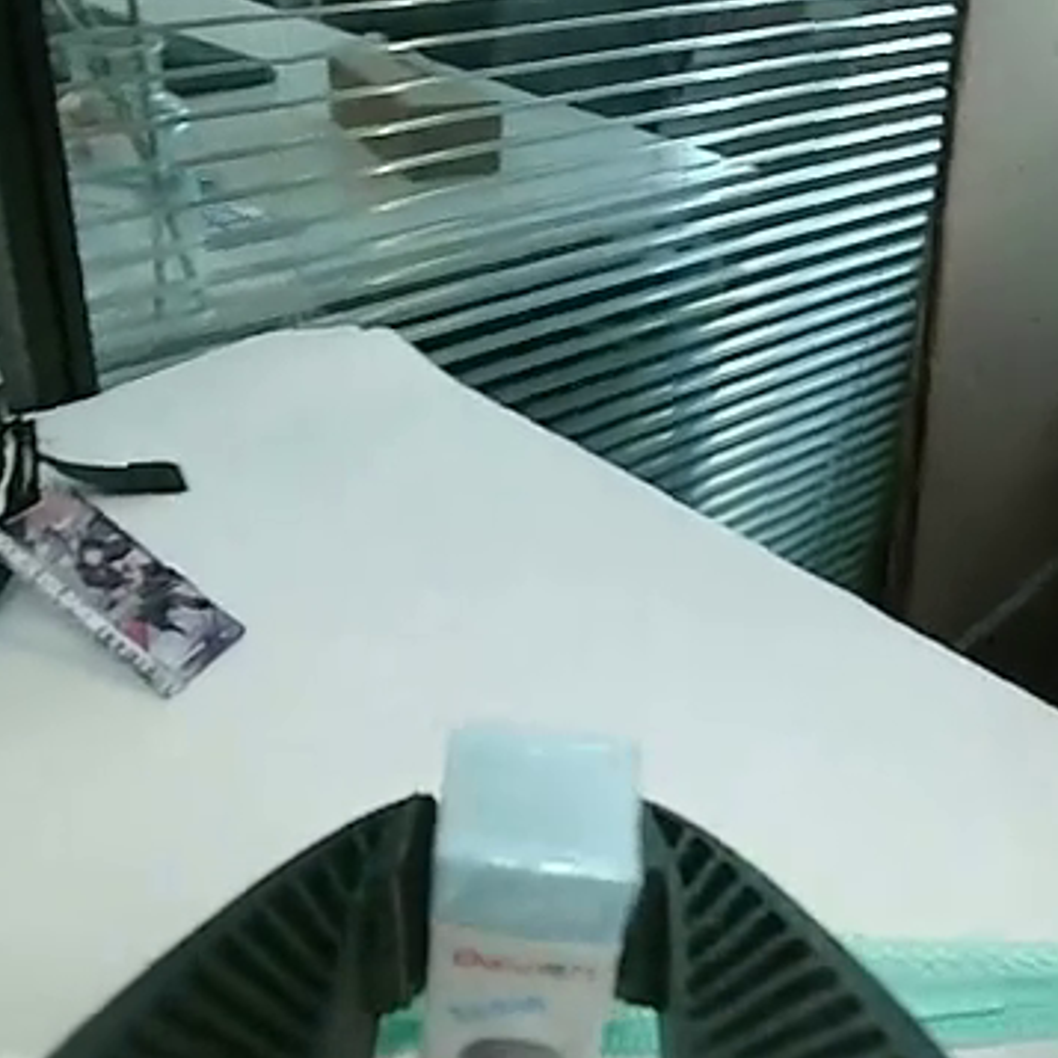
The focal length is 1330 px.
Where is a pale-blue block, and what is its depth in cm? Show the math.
Pixel: (534, 792)
Endpoints: (432, 920), (621, 939)
Size in pixels = √((621 − 432)² + (939 − 920)²) = 190 px
Real size ≈ 1.8 cm
Depth = focal length × real size ÷ size in pixels = 1330 × 1.8 ÷ 190 = 12.6 cm
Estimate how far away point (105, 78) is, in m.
0.674
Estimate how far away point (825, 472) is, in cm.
127.0
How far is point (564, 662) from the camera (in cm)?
53.5
